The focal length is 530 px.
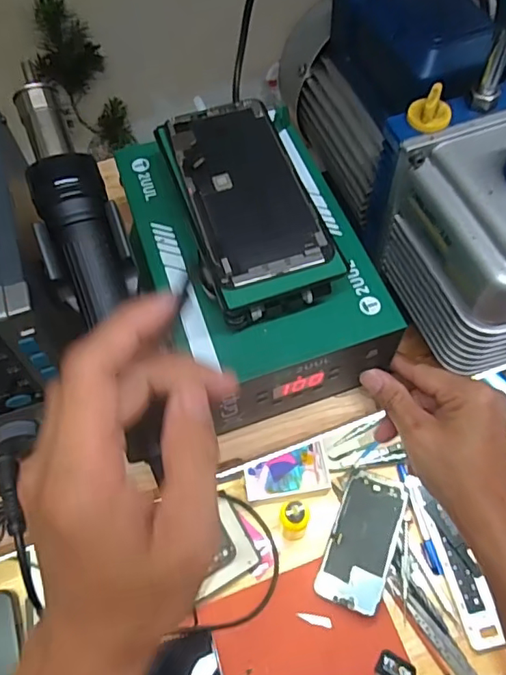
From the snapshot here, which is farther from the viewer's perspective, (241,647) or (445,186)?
(241,647)

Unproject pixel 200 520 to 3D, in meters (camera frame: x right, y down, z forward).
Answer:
(-0.019, 0.066, 0.191)

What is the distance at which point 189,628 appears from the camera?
58.6 cm

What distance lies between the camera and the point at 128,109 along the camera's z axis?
153.5 centimetres

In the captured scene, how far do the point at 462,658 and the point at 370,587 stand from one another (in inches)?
4.75

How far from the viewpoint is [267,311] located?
336 mm

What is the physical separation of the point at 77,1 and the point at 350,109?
46.66 inches

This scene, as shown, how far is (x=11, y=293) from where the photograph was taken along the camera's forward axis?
0.920ft

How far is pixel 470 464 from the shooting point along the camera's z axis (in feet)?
1.133

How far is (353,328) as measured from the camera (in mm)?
352

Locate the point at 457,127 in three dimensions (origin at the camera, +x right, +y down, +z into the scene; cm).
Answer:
(12.7, -13.0, 32.8)

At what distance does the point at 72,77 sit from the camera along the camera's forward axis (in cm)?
141.1

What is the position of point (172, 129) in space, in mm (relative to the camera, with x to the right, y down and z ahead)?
(-57, -148, 375)

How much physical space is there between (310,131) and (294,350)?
222mm

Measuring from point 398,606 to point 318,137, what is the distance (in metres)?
0.512

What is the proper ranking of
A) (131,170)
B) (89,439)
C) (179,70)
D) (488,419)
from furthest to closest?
(179,70), (131,170), (488,419), (89,439)

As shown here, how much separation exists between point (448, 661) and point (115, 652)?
52.7cm

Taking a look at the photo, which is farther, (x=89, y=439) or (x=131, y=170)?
(x=131, y=170)

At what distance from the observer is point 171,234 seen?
387mm

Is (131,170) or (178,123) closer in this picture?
(178,123)

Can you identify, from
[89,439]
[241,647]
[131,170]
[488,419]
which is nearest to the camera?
[89,439]

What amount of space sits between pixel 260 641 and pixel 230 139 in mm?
529

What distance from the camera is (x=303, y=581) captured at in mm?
621
